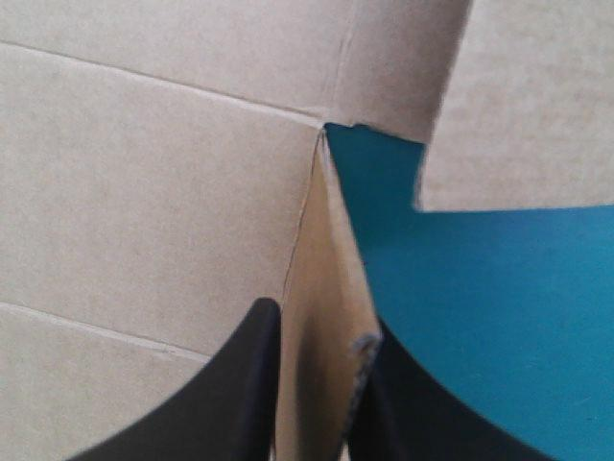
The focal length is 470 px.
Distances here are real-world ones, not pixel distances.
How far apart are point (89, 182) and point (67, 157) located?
1.1cm

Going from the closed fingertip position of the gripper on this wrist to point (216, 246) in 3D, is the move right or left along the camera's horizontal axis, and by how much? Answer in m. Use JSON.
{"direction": "left", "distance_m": 0.032}

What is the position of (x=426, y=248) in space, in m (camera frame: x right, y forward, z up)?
(0.039, 0.151, -0.013)

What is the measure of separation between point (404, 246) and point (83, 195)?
0.108 m

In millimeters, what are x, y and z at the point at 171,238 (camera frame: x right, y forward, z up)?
(-46, 164, -11)

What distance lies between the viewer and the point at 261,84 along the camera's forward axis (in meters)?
0.138

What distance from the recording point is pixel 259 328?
0.100 metres

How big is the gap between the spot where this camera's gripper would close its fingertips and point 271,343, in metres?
0.027

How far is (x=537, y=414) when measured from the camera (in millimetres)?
170

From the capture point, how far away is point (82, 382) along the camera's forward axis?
197mm

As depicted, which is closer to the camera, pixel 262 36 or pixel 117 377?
pixel 262 36

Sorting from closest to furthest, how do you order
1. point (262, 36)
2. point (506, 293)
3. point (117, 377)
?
point (262, 36)
point (506, 293)
point (117, 377)

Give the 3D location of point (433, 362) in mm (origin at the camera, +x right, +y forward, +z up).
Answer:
(45, 168, -54)

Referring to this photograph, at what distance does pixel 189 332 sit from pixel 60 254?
0.178ft

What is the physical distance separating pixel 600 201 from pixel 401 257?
0.193 ft

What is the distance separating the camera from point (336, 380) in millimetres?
84

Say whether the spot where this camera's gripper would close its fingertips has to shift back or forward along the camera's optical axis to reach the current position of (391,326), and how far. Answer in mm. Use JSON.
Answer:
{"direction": "forward", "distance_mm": 42}

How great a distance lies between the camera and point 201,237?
0.532 ft

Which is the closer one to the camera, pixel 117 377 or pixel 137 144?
pixel 137 144

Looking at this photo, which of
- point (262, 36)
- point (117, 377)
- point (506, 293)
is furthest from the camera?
point (117, 377)

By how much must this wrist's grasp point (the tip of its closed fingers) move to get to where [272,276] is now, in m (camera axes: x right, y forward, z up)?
(-0.013, 0.042, 0.009)

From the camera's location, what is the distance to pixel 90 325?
184 mm

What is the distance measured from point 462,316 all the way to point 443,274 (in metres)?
0.017

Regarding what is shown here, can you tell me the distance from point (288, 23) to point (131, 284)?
10.7cm

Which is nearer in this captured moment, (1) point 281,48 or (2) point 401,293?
(1) point 281,48

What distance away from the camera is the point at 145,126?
14.9 cm

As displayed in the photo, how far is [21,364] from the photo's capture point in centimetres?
19.8
